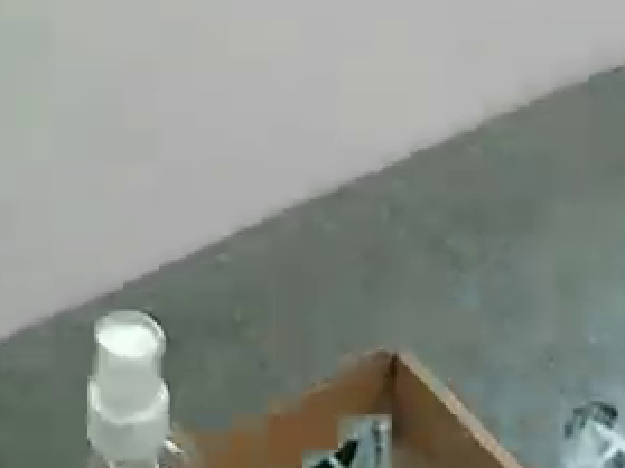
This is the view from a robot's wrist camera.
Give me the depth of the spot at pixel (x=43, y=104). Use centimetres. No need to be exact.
48 cm
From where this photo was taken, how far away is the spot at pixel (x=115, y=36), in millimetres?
489 mm
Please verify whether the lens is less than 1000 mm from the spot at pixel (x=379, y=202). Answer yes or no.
yes
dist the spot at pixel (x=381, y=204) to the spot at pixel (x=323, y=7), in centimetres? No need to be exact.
11 cm
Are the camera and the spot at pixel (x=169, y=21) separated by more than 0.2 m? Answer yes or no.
yes
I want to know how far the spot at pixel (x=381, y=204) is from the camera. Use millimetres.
583 mm
